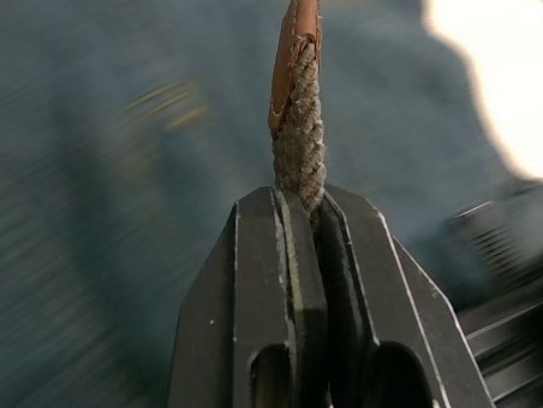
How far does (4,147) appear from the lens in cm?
15.8

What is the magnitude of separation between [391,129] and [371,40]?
0.273ft

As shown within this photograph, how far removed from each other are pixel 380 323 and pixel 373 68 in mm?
279

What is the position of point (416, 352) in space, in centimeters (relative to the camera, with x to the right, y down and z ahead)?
(1.8, 1.8, 5.7)

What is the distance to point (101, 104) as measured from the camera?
18.5 centimetres

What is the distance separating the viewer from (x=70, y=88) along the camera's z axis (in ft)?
0.601

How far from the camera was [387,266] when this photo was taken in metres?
0.067

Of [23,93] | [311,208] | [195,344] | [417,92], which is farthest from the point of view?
[417,92]

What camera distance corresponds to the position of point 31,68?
0.180 m

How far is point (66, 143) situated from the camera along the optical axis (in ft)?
0.556

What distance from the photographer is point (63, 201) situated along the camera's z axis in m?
0.157

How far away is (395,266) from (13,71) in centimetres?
16.8

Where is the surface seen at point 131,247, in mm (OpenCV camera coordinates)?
(-47, 14, 159)

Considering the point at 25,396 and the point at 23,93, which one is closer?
the point at 25,396

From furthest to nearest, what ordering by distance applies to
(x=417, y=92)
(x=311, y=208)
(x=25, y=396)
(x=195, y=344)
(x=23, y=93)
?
(x=417, y=92), (x=23, y=93), (x=25, y=396), (x=311, y=208), (x=195, y=344)

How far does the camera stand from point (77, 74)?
188 mm

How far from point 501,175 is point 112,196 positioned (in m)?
0.246

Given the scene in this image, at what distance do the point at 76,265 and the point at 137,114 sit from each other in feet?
0.229

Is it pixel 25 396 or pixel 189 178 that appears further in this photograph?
pixel 189 178

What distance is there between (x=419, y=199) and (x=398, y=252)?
0.191m

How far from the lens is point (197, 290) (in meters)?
0.066

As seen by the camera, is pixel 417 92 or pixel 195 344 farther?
pixel 417 92

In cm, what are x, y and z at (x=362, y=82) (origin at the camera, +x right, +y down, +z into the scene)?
(5.7, -7.7, 29.7)
